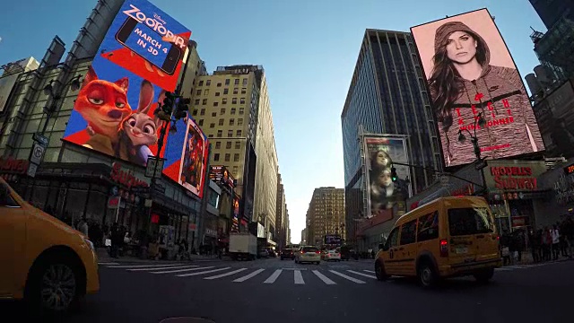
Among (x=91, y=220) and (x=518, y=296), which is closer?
(x=518, y=296)

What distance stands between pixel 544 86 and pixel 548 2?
25632 mm

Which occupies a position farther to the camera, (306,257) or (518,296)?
(306,257)

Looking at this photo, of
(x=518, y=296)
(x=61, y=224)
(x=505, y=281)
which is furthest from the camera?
(x=505, y=281)

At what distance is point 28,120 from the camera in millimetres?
36219

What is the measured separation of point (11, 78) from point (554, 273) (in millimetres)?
58774

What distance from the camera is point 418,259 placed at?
8.35 m

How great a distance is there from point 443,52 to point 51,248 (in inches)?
1770

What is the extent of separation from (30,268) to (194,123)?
45.0 metres

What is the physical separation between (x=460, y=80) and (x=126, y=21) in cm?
4273

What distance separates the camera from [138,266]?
1366 cm

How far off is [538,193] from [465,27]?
2453 cm

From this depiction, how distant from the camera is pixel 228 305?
527cm

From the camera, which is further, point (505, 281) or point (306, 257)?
point (306, 257)

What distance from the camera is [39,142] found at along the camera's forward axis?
11.7 m

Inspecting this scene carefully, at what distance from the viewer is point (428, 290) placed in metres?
7.28

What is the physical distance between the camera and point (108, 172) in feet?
88.1

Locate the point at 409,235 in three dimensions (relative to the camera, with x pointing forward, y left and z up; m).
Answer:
(9.09, -3.71, -2.24)

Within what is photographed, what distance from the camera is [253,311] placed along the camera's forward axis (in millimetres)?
4805

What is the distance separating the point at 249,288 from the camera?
779 cm

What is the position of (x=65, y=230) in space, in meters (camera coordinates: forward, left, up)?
(3.90, 2.87, -0.89)

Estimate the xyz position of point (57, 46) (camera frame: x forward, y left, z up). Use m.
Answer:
(41.22, 31.50, 15.84)

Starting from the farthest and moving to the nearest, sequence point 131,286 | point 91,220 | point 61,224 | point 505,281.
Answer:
point 91,220 → point 505,281 → point 131,286 → point 61,224
